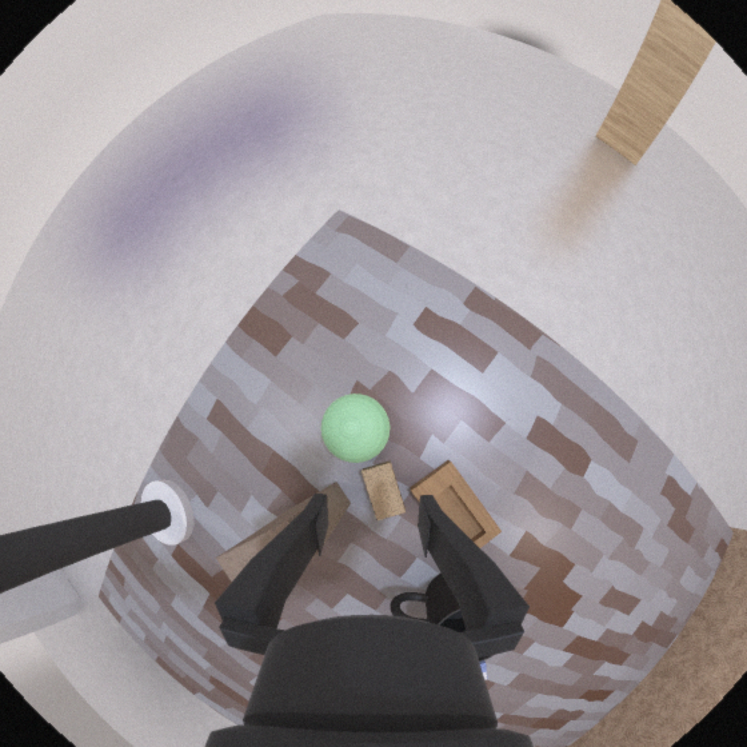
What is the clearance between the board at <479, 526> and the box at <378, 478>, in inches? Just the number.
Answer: 0.4
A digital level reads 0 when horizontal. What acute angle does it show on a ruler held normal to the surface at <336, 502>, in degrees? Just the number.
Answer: 0
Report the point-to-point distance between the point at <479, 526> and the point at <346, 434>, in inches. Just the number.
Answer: 7.1
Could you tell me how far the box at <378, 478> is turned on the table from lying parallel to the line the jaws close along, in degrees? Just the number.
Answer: 72
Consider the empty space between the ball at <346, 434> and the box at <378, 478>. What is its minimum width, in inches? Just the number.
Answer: 0.4
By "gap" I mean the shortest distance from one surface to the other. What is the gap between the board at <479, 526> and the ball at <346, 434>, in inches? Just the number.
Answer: 2.0
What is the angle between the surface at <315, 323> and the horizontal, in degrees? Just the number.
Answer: 0
